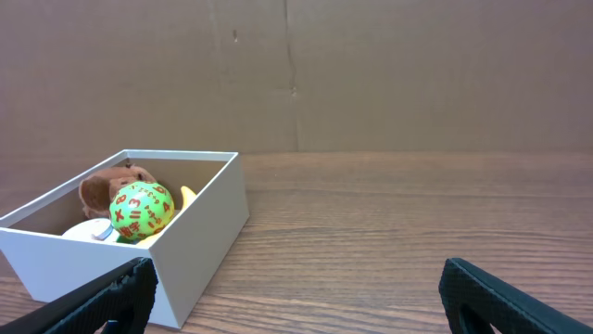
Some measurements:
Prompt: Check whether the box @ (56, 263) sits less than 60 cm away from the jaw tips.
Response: Yep.

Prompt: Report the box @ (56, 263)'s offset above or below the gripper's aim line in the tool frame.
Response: Move 12.4 cm down.

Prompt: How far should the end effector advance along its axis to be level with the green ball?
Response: Looks like 19.2 cm.

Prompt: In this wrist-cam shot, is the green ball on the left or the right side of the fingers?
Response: Confirmed: left.

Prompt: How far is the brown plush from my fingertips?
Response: 34.5 cm, roughly.

